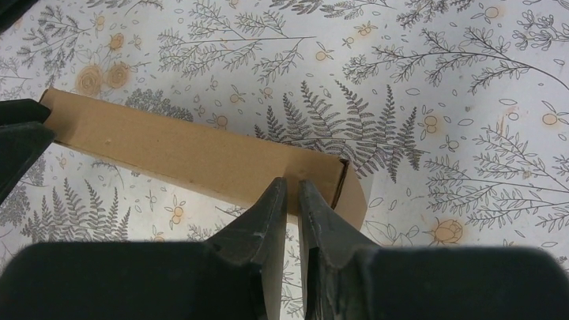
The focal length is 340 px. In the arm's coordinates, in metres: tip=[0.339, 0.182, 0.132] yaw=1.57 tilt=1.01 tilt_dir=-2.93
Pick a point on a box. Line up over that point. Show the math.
Box: pixel (219, 163)
Where the gripper would land: (293, 187)
Error right in the picture ≈ -0.037 m
Error up in the picture ≈ 0.012 m
Picture right, in the arm's axes = (cos(yaw), sin(yaw)) = (cos(1.57), sin(1.57)) = (0.001, 1.000)
Picture up, in the arm's axes = (-sin(yaw), cos(yaw)) = (-1.000, 0.001)
Move = error right × picture right + error up × picture up = -0.037 × (0.001, 1.000) + 0.012 × (-1.000, 0.001) = (-0.012, -0.037) m
Target = tip + move = (0.339, 0.182) + (-0.012, -0.037) = (0.327, 0.145) m
Distance to move = √((-0.012)² + (-0.037)²) = 0.039 m
Already lined up (within 0.02 m)? 0.039 ≥ 0.02, so no
